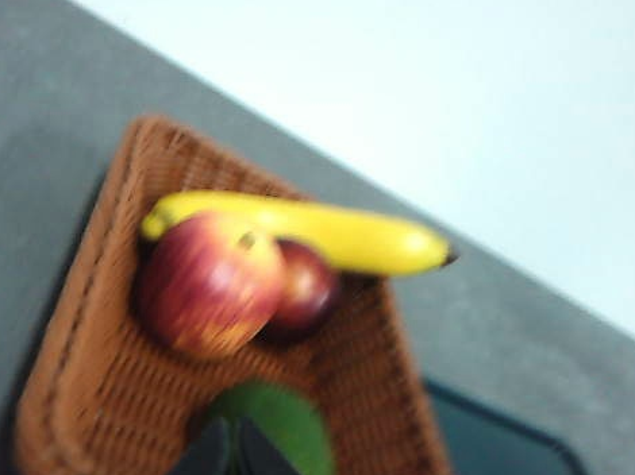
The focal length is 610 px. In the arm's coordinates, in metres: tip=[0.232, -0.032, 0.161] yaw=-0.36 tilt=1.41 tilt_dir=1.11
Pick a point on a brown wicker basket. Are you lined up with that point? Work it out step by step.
Brown wicker basket: at (95, 409)
Spot straight below the gripper: below the picture
Error right in the picture ≈ -0.004 m
Error up in the picture ≈ 0.114 m
Picture right, in the arm's axes = (cos(yaw), sin(yaw)) = (cos(-0.36), sin(-0.36)) = (0.936, -0.352)
Picture up, in the arm's axes = (-sin(yaw), cos(yaw)) = (0.352, 0.936)
Move = error right * picture right + error up * picture up = -0.004 * (0.936, -0.352) + 0.114 * (0.352, 0.936) = (0.036, 0.108) m
Target = tip + move = (0.232, -0.032) + (0.036, 0.108) = (0.268, 0.076) m
Length of the move = sqrt(0.036^2 + 0.108^2) = 0.114 m
Lined up (within 0.02 m)? 0.114 >= 0.02, so no
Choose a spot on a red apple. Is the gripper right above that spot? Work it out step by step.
Red apple: at (210, 282)
Spot straight below the gripper: below the picture
Error right in the picture ≈ 0.019 m
Error up in the picture ≈ 0.159 m
Picture right, in the arm's axes = (cos(yaw), sin(yaw)) = (cos(-0.36), sin(-0.36)) = (0.936, -0.352)
Picture up, in the arm's axes = (-sin(yaw), cos(yaw)) = (0.352, 0.936)
Move = error right * picture right + error up * picture up = 0.019 * (0.936, -0.352) + 0.159 * (0.352, 0.936) = (0.074, 0.142) m
Target = tip + move = (0.232, -0.032) + (0.074, 0.142) = (0.306, 0.110) m
Length of the move = sqrt(0.074^2 + 0.142^2) = 0.160 m
Lined up (within 0.02 m)? 0.160 >= 0.02, so no
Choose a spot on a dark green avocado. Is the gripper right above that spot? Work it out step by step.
Dark green avocado: at (284, 429)
Spot straight below the gripper: below the picture
Error right in the picture ≈ 0.063 m
Error up in the picture ≈ 0.094 m
Picture right, in the arm's axes = (cos(yaw), sin(yaw)) = (cos(-0.36), sin(-0.36)) = (0.936, -0.352)
Picture up, in the arm's axes = (-sin(yaw), cos(yaw)) = (0.352, 0.936)
Move = error right * picture right + error up * picture up = 0.063 * (0.936, -0.352) + 0.094 * (0.352, 0.936) = (0.092, 0.066) m
Target = tip + move = (0.232, -0.032) + (0.092, 0.066) = (0.324, 0.034) m
Length of the move = sqrt(0.092^2 + 0.066^2) = 0.113 m
Lined up (within 0.02 m)? 0.113 >= 0.02, so no
